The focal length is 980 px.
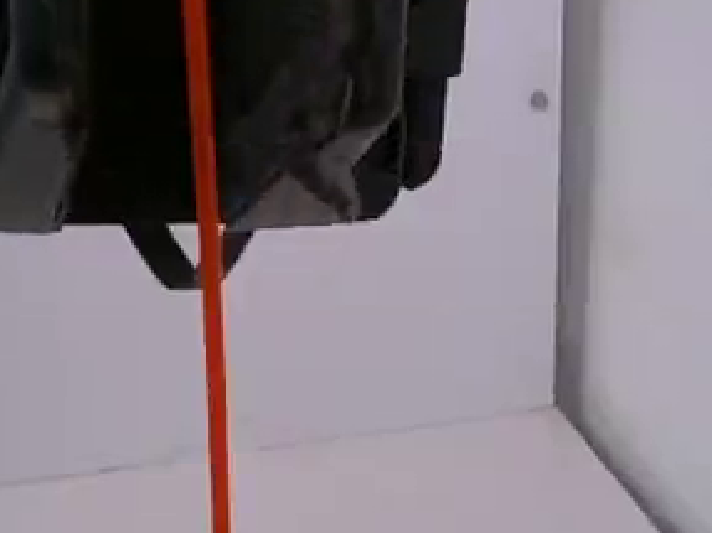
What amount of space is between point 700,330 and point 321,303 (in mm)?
305

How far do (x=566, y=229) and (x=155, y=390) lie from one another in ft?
1.30

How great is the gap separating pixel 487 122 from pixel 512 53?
60 millimetres

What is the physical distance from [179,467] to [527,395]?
334mm

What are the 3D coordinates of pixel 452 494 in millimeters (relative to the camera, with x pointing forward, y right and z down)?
(845, 79, 192)

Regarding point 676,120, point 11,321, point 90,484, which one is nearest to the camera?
point 676,120

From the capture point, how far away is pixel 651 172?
30.69 inches

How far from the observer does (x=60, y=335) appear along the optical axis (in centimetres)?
82.1

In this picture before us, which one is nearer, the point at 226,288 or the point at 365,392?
the point at 226,288

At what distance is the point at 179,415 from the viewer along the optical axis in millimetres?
873

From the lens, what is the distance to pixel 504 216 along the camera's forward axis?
882 millimetres

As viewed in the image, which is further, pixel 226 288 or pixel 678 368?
pixel 226 288

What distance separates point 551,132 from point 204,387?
376 mm

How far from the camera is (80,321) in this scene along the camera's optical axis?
820 millimetres

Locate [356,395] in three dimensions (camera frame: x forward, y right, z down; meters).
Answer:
(0.909, -0.003, 0.118)

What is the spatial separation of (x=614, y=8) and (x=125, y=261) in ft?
1.45

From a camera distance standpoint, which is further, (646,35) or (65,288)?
(65,288)

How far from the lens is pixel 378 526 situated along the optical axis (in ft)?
2.64

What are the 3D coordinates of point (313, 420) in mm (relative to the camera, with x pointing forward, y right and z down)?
(908, -41, 142)

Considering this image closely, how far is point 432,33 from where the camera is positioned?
0.535ft

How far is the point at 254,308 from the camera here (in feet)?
2.80

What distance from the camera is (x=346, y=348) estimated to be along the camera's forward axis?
89.0cm

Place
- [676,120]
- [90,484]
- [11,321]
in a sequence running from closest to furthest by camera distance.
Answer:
[676,120], [11,321], [90,484]
